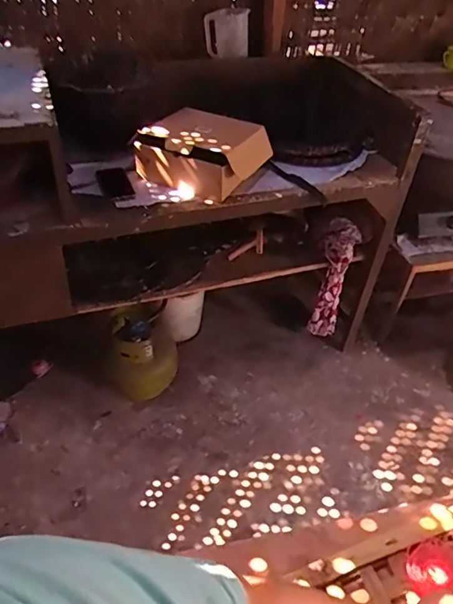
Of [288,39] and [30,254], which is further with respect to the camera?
[288,39]

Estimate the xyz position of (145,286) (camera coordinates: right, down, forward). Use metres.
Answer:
(-0.236, -0.046, 1.398)

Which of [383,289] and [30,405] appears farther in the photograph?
[383,289]

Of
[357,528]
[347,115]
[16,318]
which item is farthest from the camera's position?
[347,115]

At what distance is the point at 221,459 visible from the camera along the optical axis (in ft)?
4.951

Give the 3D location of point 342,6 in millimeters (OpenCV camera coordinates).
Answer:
(396, -1010, 1636)

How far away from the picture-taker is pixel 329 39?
1.705 meters

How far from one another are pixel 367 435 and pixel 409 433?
5.99 inches

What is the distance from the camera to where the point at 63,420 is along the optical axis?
1585 mm

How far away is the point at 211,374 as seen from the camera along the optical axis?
1766 millimetres

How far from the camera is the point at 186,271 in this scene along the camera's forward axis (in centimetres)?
150.3

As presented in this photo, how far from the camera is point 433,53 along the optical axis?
1852 mm

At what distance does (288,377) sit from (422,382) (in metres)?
0.502

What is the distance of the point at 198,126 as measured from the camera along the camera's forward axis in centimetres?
137.7

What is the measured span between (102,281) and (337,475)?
3.081 ft

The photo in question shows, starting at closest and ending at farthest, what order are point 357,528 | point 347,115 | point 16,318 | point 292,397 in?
point 357,528 → point 16,318 → point 347,115 → point 292,397

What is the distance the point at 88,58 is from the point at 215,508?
1.343 metres

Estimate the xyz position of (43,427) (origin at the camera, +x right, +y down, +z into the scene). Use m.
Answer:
(-0.596, 0.410, 1.562)

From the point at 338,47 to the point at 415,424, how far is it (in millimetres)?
1375

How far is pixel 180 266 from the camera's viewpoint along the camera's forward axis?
1.491 m

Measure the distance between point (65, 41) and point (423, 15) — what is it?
1.263 metres

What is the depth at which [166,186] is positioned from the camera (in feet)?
4.020

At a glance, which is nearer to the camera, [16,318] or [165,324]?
[16,318]
